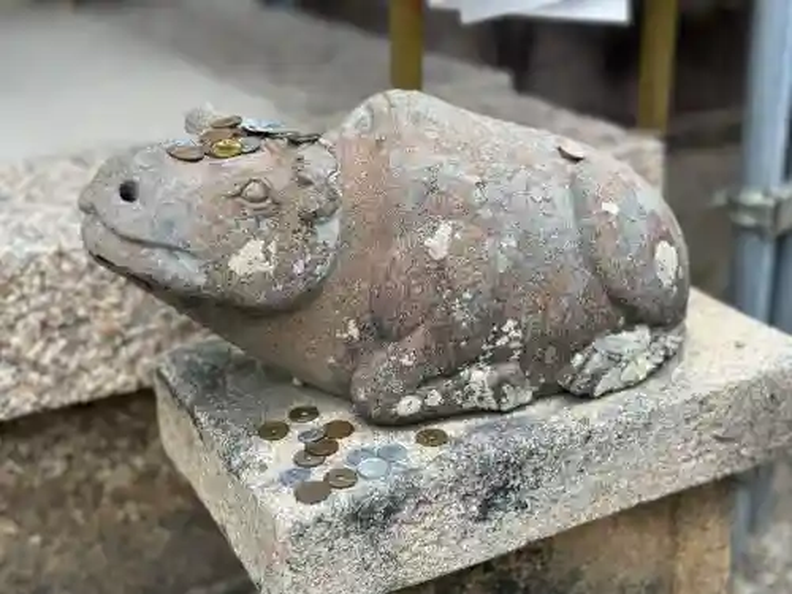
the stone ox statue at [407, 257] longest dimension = 0.4 meters
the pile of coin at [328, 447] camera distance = 1.2 meters
